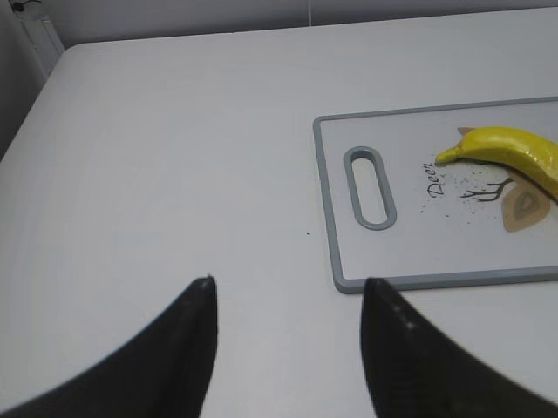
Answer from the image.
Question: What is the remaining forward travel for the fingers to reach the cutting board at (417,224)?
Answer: 266mm more.

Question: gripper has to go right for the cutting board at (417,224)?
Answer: Yes

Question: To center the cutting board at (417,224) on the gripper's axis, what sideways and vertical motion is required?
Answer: Move the gripper 123mm to the right and 92mm down.

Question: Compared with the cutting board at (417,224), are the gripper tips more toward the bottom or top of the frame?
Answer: The gripper tips are nearer the bottom of the frame than the cutting board at (417,224).

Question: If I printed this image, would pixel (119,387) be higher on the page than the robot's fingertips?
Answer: No.

